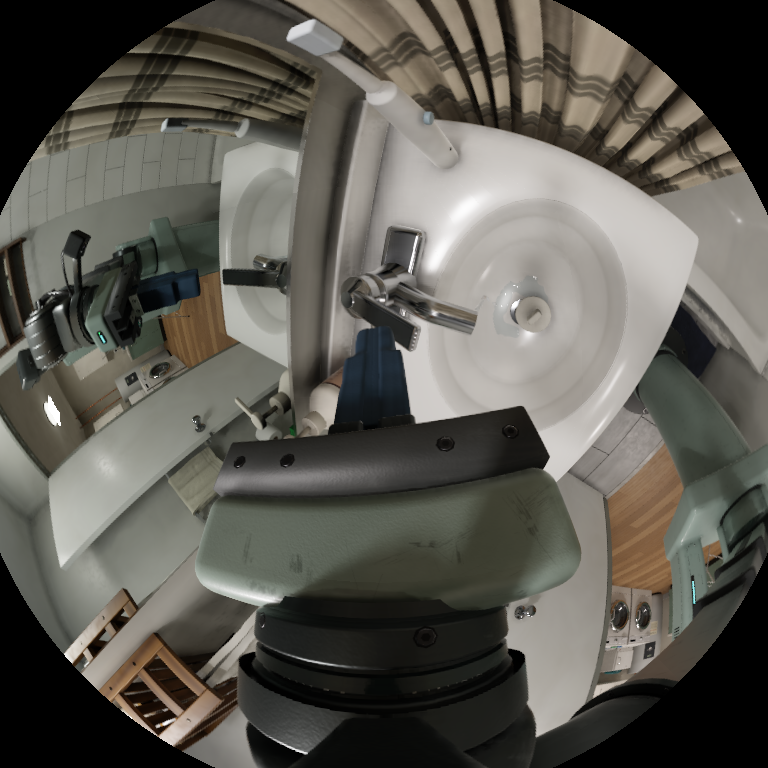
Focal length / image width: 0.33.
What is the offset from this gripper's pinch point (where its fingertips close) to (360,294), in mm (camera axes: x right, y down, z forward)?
(-17, -58, 63)

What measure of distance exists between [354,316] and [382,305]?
0.05m

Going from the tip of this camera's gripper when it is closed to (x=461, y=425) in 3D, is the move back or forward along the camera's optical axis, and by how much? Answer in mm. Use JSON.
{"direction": "back", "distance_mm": 87}

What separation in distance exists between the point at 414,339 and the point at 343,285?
0.10 metres

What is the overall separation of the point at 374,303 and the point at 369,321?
0.02 metres

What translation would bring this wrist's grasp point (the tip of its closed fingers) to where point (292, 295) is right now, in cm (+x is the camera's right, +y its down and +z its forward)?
(-9.7, -7.5, 10.1)

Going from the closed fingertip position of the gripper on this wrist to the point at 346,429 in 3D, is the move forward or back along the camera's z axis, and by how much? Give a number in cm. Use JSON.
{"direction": "back", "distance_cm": 7.0}

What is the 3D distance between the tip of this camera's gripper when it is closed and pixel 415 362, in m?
0.21

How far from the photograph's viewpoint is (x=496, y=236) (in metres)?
0.27

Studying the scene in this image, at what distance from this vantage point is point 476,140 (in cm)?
17.3

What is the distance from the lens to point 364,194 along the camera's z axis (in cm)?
24.1

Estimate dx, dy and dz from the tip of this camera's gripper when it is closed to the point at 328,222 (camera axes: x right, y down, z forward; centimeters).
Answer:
(-6.0, -16.3, 9.2)

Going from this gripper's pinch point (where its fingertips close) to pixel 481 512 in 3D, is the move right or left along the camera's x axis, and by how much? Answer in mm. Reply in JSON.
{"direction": "right", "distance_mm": 23}

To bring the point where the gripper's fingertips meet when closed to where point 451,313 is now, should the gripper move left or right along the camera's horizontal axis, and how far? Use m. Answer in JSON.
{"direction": "right", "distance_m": 0.068}

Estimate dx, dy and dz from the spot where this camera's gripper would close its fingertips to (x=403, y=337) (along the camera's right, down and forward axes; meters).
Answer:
(0.018, -0.013, 0.035)

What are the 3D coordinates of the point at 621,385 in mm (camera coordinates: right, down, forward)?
(306, 2, 224)

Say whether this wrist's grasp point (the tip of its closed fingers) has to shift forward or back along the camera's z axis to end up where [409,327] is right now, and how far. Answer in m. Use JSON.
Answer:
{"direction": "forward", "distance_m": 0.027}

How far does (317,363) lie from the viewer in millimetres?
361

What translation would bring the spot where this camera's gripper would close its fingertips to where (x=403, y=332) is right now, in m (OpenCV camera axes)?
(0.018, -0.016, 0.033)

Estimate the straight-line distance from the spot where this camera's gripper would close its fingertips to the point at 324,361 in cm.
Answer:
22.1
